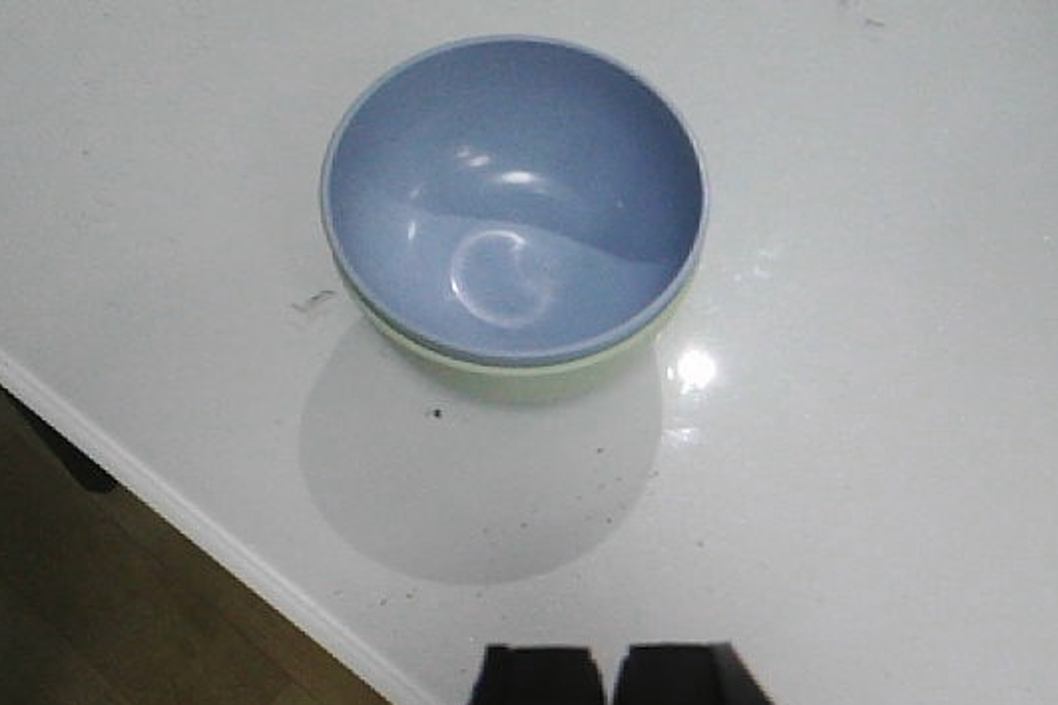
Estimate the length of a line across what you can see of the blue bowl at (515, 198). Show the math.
Actual span: about 13.2 cm
Opposite edges: (323, 204), (706, 204)
Span in the image = 706 - 323 = 383 px
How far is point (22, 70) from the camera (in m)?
0.457
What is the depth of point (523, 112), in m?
0.383
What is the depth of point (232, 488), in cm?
36.6
